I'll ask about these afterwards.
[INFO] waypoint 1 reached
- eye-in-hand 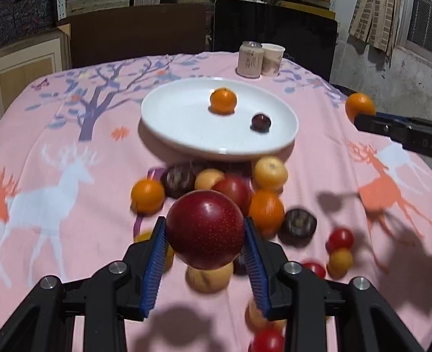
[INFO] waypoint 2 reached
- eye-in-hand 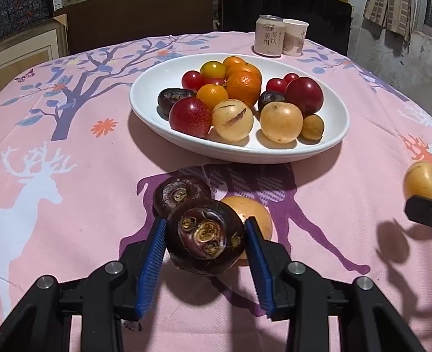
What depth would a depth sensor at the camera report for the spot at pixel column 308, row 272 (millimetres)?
Maybe 77 millimeters.
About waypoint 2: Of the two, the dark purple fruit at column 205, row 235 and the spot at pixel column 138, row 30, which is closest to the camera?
It's the dark purple fruit at column 205, row 235.
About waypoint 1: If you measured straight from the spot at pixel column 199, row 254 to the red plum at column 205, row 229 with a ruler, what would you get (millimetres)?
About 11 millimeters.
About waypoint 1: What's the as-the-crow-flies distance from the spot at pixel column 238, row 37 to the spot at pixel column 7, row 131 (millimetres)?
Estimated: 1323 millimeters.
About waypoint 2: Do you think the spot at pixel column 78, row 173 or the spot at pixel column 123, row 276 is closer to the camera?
Pretty sure it's the spot at pixel column 123, row 276.
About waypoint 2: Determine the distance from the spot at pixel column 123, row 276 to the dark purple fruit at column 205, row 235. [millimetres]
It comes to 43 millimeters.
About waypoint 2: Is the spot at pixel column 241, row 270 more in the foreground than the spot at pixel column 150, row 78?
Yes
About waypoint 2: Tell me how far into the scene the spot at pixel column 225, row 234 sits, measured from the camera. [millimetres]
Depth: 107 millimeters.
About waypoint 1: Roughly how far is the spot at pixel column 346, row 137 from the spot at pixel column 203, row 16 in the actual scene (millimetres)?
My estimate is 1225 millimeters.
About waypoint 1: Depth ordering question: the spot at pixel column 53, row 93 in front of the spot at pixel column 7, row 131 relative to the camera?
No
